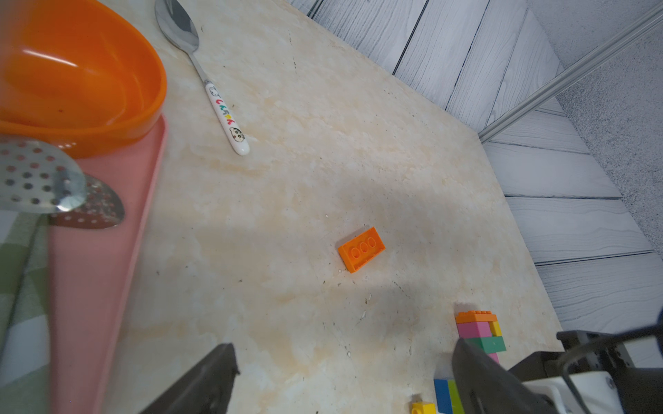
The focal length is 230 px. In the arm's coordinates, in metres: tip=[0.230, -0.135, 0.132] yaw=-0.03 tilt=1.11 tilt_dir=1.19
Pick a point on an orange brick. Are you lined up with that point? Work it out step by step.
Orange brick: at (362, 249)
Where the gripper would land, going straight down: (249, 357)
Error right in the picture ≈ 0.112 m
Error up in the picture ≈ 0.107 m
Picture right, in the arm's axes = (cos(yaw), sin(yaw)) = (cos(-0.03), sin(-0.03)) = (1.000, -0.030)
Picture up, in the arm's axes = (-sin(yaw), cos(yaw)) = (0.030, 1.000)
Move = error right × picture right + error up × picture up = 0.112 × (1.000, -0.030) + 0.107 × (0.030, 1.000) = (0.115, 0.104) m
Target = tip + move = (0.230, -0.135) + (0.115, 0.104) = (0.345, -0.031) m
Length of the move = √(0.115² + 0.104²) = 0.155 m
Lined up (within 0.02 m)? 0.155 ≥ 0.02, so no
